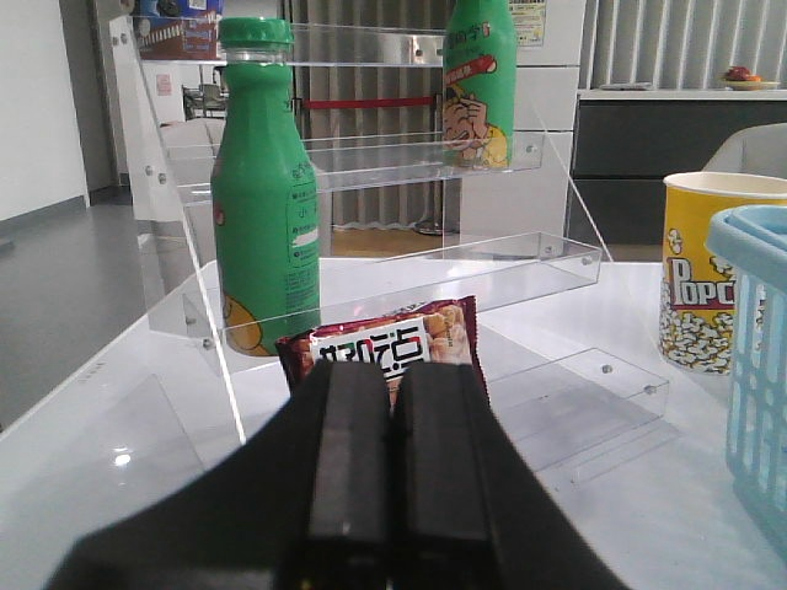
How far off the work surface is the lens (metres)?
It's 0.270 meters up.
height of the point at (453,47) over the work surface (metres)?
Its height is 0.293 meters.
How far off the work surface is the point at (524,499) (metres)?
Its height is 0.219 meters.
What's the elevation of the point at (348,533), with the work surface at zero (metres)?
It's 0.219 meters up.
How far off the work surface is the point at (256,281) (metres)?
Its height is 0.150 meters.
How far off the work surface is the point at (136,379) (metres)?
Its height is 0.000 meters.
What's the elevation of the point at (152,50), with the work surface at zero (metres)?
It's 0.287 meters up.
